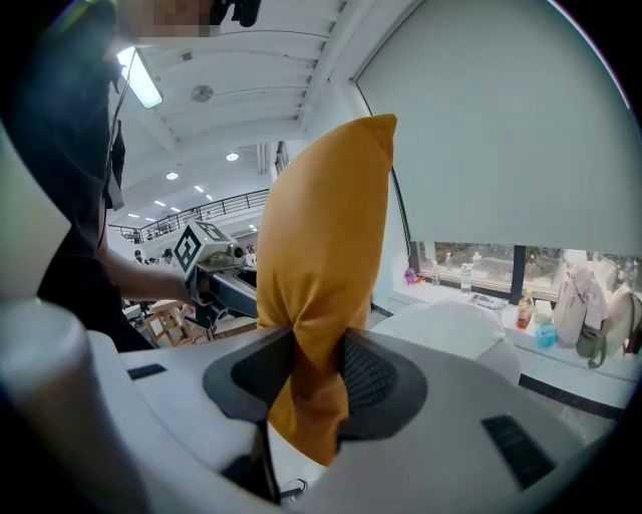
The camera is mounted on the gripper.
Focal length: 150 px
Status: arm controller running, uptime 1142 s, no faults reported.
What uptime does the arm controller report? 1142 s
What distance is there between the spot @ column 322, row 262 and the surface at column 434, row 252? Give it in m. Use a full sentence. The distance of the spot @ column 322, row 262 from the surface at column 434, row 252 is about 1.658 m.
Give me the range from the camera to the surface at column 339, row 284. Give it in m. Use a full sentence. From the look of it, the surface at column 339, row 284 is 0.094 m from the camera.
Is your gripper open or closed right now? Closed on an object.
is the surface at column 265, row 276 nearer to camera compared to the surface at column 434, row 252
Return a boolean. true
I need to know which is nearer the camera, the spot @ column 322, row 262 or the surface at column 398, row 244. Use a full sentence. In this photo, of the spot @ column 322, row 262 and the surface at column 398, row 244, the one closer to the camera is the spot @ column 322, row 262.
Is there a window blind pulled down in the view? Yes, there is.
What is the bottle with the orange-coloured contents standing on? The white windowsill ledge.
